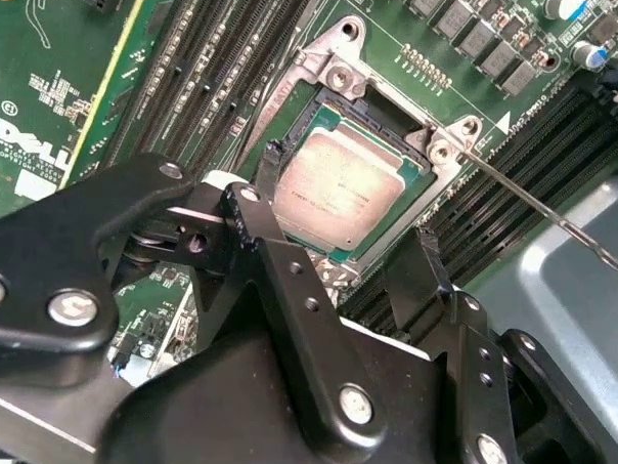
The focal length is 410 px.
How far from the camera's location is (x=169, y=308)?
19.8 centimetres

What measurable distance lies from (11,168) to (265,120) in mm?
100

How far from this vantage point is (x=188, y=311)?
0.652 feet

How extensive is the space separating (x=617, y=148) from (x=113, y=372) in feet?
0.59

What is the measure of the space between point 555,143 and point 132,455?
16.1 cm

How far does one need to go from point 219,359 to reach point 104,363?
0.057ft

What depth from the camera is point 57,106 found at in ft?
0.46

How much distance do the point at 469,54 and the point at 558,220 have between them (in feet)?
0.20

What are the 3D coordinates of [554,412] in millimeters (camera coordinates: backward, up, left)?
(-93, -42, -57)

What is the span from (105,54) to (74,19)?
0.01 m

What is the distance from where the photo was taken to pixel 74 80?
0.446ft

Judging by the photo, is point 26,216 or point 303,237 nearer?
point 26,216

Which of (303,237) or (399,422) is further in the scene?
(303,237)

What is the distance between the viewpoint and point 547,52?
13.3cm

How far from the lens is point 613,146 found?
14.9 centimetres

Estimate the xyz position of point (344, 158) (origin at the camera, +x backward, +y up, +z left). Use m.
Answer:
(-0.144, 0.026, -0.013)

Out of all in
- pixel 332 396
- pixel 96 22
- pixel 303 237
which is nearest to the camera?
pixel 332 396

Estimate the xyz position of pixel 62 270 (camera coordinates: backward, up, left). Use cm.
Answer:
(-6.3, -0.6, 3.8)

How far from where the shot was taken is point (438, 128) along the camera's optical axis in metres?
0.14

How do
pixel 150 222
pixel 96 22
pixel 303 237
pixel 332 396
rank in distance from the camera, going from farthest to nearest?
pixel 303 237 > pixel 96 22 > pixel 150 222 > pixel 332 396

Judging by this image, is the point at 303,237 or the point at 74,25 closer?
the point at 74,25

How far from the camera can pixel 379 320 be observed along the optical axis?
20.0 centimetres

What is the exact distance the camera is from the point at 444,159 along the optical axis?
0.15 metres
